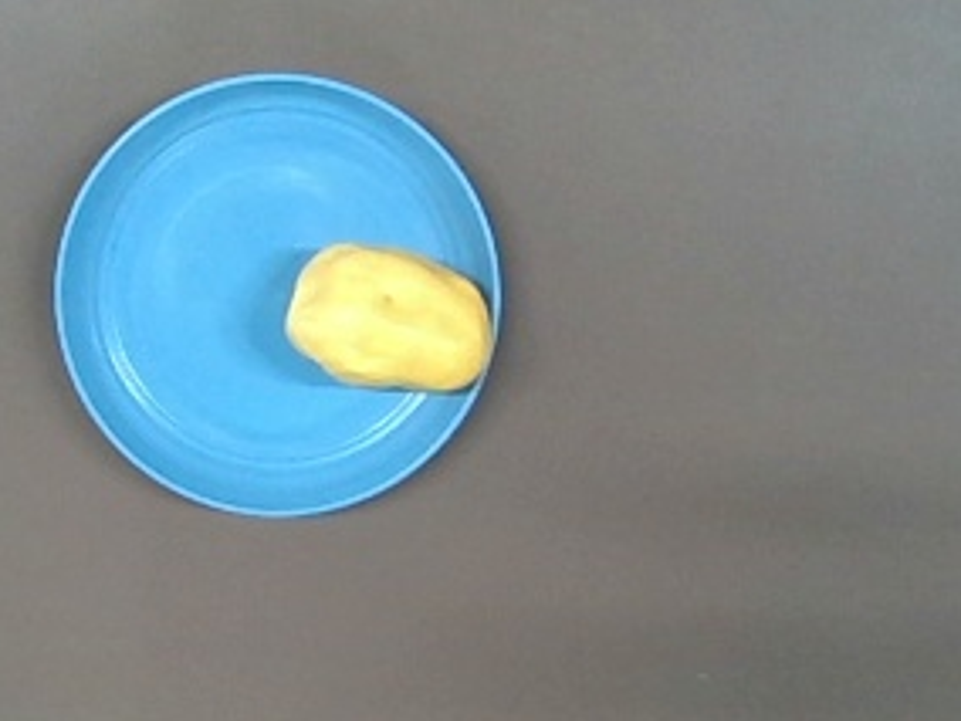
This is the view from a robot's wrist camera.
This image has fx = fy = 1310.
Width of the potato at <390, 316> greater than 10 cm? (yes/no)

no

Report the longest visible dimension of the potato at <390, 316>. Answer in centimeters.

About 9 cm.

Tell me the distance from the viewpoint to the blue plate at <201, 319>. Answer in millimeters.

The depth is 606 mm.

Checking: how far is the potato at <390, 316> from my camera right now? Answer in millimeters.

Its depth is about 555 mm.

